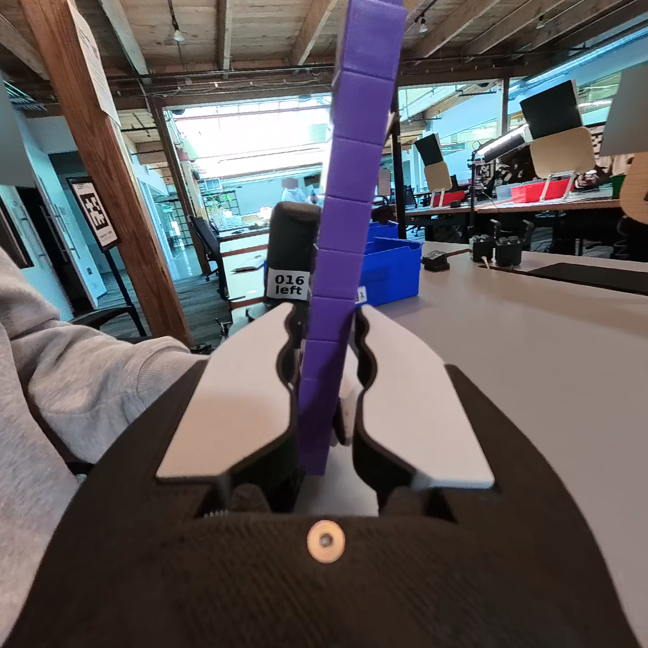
ok so the point at (643,51) and the point at (443,442), which one is further away from the camera in this shot

the point at (643,51)

please estimate depth for the point at (65,128)
[centimeters] Round it. Write numbers in words.

four hundred seventy-four centimetres

From the camera, how far is the point at (568,247) in centimeters? Round it. Write numbers in words.

one hundred eighty-eight centimetres

What's the distance between the point at (65,128) and the point at (331,322) in centimeters? Round it. Write numbers in words.

six hundred sixty-seven centimetres

How much more distant than the point at (331,322) is the point at (240,230) in centimeters? Round it. Write numbers in words.

four hundred seventy centimetres

Does the point at (222,500) fall at a range of less than 4 centimetres from the camera?

no

Please give distance of the point at (568,247) from the point at (643,51). [centimeters] Round it. Write numbers in words.

six hundred twelve centimetres

How far does the point at (240,230) sit from the point at (443,442) in centimeters? Round it. Write numbers in words.

five hundred fifteen centimetres

